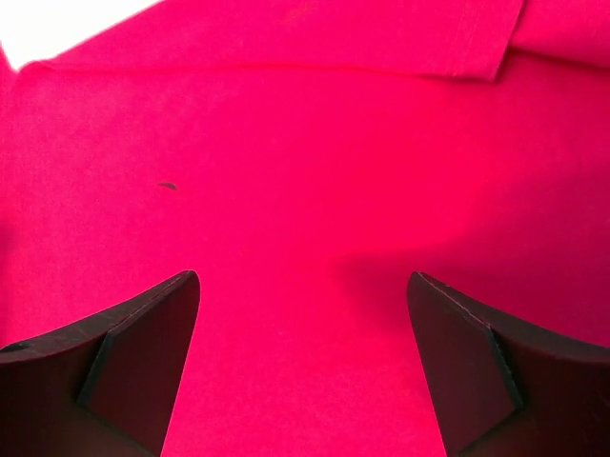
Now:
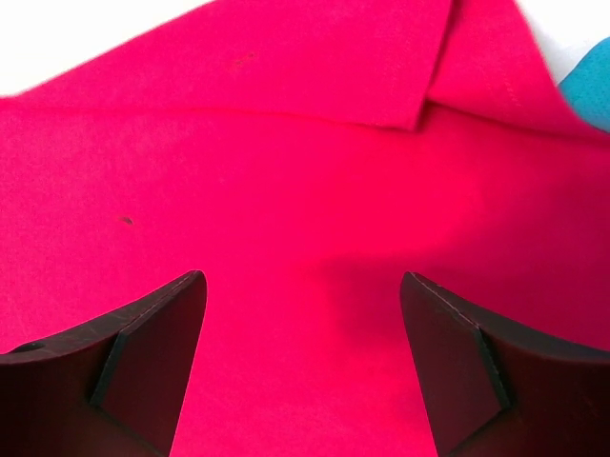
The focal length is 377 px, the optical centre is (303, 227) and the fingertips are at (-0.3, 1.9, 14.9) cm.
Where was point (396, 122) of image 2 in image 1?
[474, 72]
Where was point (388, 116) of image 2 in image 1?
[464, 67]
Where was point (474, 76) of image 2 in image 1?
[569, 16]
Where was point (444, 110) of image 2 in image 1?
[530, 57]
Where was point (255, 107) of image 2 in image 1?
[310, 59]
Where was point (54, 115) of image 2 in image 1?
[93, 78]
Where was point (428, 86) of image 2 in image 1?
[513, 30]
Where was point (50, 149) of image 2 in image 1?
[89, 115]
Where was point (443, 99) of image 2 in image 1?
[529, 45]
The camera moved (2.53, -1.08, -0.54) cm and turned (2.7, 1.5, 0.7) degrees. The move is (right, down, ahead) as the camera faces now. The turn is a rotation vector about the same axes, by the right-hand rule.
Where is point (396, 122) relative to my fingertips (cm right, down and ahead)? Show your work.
Same point in image 1: (474, 72)
Lens distortion: small
Without the rotation = (474, 72) rotated by (-2.7, -1.5, -0.7) degrees = (458, 92)
Disparity in x = 458 - 396 = 62 px
Pixels from centre = 458 - 303 = 155 px
Depth = (focal length · move right - pixels from centre · move ahead) / disparity = (377 · 2.53 - 155 · (-0.54)) / 62 = (953.81 - (-83.7)) / 62 = 1037.51 / 62 = 16.7 cm
Right of the camera = (x - centre x) · depth / focal length = (396 - 303) · 16.7 / 377 = 4.1 cm
Down from the camera = (y - centre y) · depth / focal length = (122 - 227) · 16.7 / 377 = -4.7 cm
From the fingertips = (right, down, depth) - fingertips = (4.1, -4.7, 16.7) - (-0.3, 1.9, 14.9) = (4.4, -6.6, 1.8) cm
Would closing now pinch that exact spot? no
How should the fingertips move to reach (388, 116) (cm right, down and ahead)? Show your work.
Same point in image 1: (464, 67)
Lens distortion: small
Without the rotation = (464, 67) rotated by (-2.7, -1.5, -0.7) degrees = (448, 87)
Disparity in x = 448 - 388 = 60 px
Pixels from centre = 448 - 303 = 145 px
Depth = (focal length · move right - pixels from centre · move ahead) / disparity = (377 · 2.53 - 145 · (-0.54)) / 60 = (953.81 - (-78.3)) / 60 = 1032.11 / 60 = 17.2 cm
Right of the camera = (x - centre x) · depth / focal length = (388 - 303) · 17.2 / 377 = 3.9 cm
Down from the camera = (y - centre y) · depth / focal length = (116 - 227) · 17.2 / 377 = -5.1 cm
From the fingertips = (right, down, depth) - fingertips = (3.9, -5.1, 17.2) - (-0.3, 1.9, 14.9) = (4.2, -7.0, 2.3) cm
Would closing now pinch that exact spot? no
